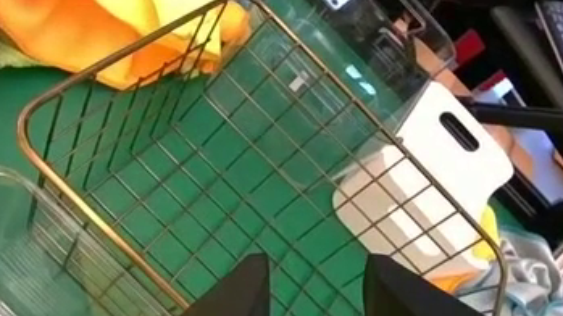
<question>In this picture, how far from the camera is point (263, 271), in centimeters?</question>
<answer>9.4 centimeters</answer>
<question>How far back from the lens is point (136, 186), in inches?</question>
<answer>15.1 inches</answer>
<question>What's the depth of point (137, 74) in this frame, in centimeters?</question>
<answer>42.3 centimeters</answer>
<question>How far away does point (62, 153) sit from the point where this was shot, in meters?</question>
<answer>0.363 meters</answer>
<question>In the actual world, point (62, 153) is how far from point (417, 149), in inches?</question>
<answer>13.1 inches</answer>
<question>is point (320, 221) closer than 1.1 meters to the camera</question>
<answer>yep</answer>
